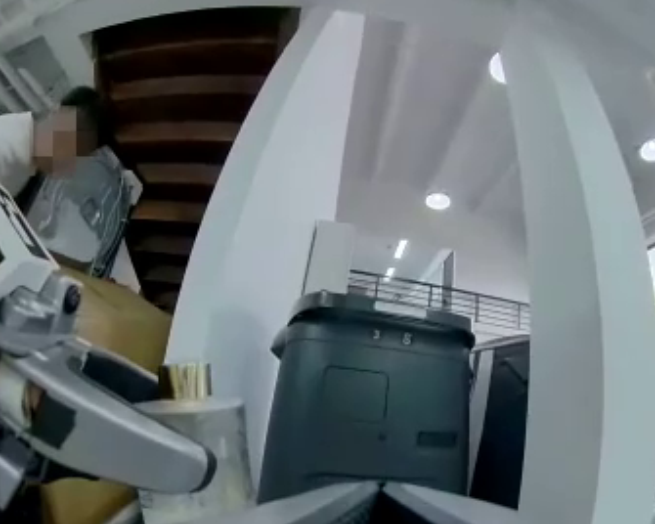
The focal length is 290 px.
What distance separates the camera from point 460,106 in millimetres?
4225

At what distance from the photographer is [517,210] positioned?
17.879ft

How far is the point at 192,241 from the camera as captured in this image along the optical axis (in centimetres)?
220.6

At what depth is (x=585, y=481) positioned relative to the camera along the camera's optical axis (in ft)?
0.988

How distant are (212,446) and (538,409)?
0.699m

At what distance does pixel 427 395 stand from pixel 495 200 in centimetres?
588.7

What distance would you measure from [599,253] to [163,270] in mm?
2694

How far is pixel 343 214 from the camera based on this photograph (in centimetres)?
608.6

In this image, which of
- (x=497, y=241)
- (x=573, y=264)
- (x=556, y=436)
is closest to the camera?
(x=556, y=436)

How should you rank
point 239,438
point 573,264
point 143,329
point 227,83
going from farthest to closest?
point 227,83 → point 143,329 → point 573,264 → point 239,438

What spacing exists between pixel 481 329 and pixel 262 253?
5.841 m

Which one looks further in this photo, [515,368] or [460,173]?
[460,173]

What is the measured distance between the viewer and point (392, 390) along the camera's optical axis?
2.095 ft

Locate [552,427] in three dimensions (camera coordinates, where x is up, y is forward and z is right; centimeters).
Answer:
(-32.9, 44.0, 47.0)

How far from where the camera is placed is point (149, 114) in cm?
178.8

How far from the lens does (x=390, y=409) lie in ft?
2.028

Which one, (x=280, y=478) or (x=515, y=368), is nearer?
(x=280, y=478)

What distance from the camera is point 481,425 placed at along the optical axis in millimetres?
801

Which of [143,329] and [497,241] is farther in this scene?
[497,241]

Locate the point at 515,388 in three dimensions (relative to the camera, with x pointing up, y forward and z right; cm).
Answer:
(-37.6, 74.7, 58.7)

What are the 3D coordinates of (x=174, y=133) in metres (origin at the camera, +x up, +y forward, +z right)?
(0.812, 1.802, -0.941)

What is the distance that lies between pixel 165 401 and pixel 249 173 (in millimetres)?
721

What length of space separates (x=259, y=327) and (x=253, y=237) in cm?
33.5
